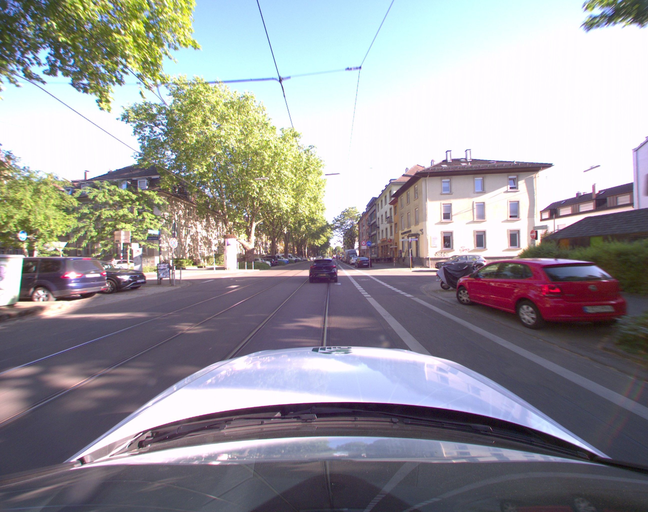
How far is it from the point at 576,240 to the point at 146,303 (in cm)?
1773

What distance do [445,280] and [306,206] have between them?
2630cm

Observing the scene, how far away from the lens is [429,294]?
32.7 feet

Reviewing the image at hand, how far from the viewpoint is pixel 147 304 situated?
8687 millimetres

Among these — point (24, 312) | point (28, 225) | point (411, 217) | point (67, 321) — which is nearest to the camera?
point (67, 321)

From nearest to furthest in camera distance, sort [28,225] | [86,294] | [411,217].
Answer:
1. [86,294]
2. [28,225]
3. [411,217]

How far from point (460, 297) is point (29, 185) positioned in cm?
2454

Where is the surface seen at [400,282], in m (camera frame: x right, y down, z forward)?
(4.18, 1.63, 14.06)

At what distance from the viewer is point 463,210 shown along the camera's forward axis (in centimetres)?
2538

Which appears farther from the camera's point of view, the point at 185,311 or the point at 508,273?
the point at 185,311

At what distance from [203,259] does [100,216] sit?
14.8 m

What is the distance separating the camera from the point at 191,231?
3927 cm

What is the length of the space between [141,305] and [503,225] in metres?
29.9

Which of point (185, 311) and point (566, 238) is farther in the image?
point (566, 238)

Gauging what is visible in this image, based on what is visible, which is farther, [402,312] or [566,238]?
[566,238]

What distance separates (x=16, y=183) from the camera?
1446 centimetres

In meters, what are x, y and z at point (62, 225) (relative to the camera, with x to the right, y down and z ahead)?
(-18.43, -1.98, 16.79)

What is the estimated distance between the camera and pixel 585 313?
15.0 feet

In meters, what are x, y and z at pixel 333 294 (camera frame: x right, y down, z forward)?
(0.20, 1.59, 9.72)

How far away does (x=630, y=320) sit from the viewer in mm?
4058

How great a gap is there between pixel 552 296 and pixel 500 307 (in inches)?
53.5

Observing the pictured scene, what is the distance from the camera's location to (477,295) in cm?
686

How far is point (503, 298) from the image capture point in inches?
230
